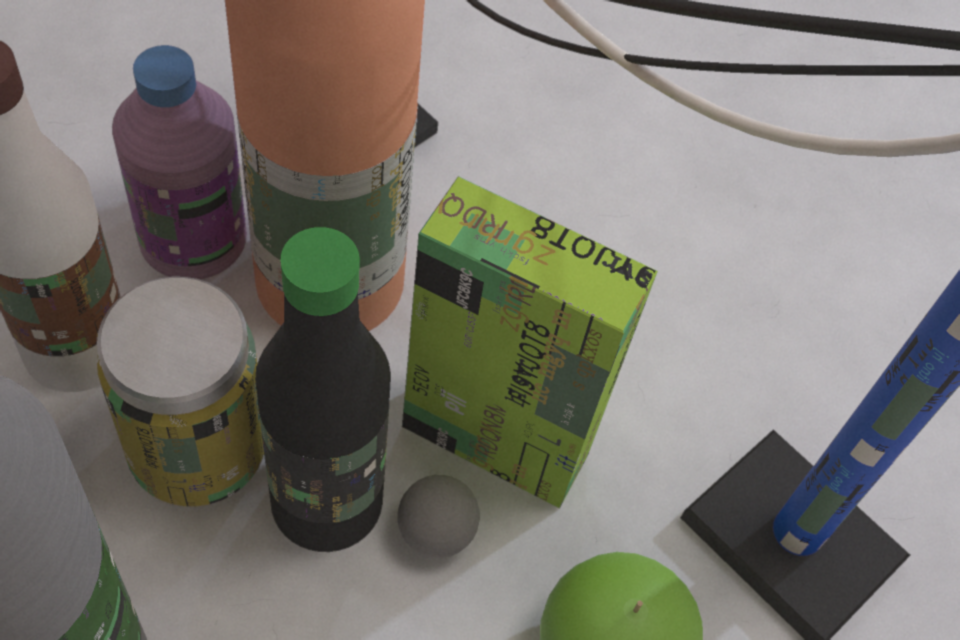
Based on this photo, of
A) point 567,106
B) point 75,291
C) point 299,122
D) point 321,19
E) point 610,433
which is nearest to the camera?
point 321,19

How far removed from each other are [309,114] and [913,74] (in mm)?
257

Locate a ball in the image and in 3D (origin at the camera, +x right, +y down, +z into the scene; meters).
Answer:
[438,516], at (-0.021, 0.099, 0.645)

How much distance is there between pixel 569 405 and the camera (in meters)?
0.606

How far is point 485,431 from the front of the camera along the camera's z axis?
0.669 meters

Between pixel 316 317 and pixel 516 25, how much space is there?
0.201 meters

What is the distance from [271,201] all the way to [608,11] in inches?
14.08

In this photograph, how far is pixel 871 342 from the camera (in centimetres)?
77.2

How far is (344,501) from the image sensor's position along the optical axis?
62.1cm

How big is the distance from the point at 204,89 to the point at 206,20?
0.207 m

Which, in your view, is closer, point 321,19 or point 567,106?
point 321,19

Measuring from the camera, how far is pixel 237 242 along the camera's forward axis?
750 mm

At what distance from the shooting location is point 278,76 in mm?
554

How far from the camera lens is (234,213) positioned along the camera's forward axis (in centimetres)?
72.6

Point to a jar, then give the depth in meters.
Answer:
(182, 389), 0.582 meters

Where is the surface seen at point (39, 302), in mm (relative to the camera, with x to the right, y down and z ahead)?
(-215, -9, 628)

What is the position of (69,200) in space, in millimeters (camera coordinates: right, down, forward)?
(-189, -55, 593)

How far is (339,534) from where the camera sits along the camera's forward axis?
0.655m

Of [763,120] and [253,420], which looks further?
[763,120]
